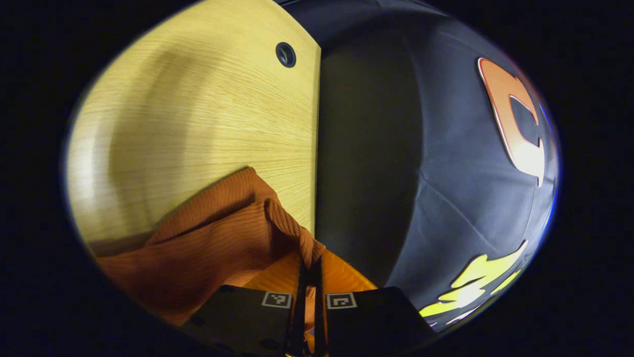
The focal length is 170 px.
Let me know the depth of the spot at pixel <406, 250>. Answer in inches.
9.2 in

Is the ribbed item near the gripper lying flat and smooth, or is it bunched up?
Bunched up

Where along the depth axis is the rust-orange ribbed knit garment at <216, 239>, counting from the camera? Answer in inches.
3.9 in

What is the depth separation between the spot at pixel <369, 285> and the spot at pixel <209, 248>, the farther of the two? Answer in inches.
0.8 in

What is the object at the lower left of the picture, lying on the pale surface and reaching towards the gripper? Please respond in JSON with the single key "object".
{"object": "rust-orange ribbed cloth"}

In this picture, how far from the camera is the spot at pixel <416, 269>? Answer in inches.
9.0 in

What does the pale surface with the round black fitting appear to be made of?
It appears to be made of light-coloured wood or a wood-effect laminate.

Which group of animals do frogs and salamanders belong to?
Frogs and salamanders are amphibians.

